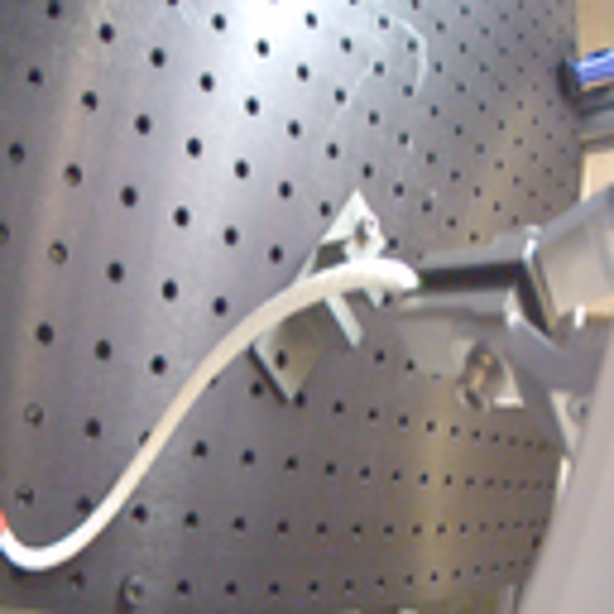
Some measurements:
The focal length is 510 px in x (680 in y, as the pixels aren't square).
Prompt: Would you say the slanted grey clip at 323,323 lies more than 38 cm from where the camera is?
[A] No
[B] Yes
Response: A

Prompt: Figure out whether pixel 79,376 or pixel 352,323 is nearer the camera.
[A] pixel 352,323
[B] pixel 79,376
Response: B

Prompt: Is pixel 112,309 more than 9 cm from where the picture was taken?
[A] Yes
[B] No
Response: A

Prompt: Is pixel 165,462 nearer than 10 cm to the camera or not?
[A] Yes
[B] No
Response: B

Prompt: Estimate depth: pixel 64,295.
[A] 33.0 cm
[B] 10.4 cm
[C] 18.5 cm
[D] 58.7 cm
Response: C

